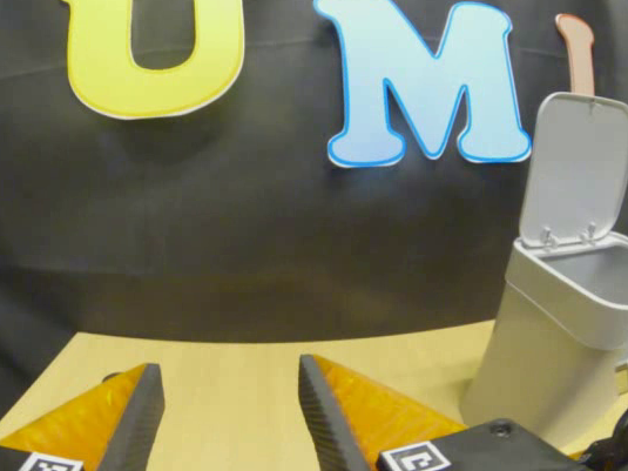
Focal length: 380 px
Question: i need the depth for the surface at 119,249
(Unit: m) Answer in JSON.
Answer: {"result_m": 0.529}

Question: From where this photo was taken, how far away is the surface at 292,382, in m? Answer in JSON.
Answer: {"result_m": 0.540}

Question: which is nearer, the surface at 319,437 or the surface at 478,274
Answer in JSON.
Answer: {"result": "surface at 319,437"}

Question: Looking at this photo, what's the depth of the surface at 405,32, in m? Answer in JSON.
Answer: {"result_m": 0.464}

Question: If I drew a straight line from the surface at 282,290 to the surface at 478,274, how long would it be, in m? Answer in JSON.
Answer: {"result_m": 0.334}

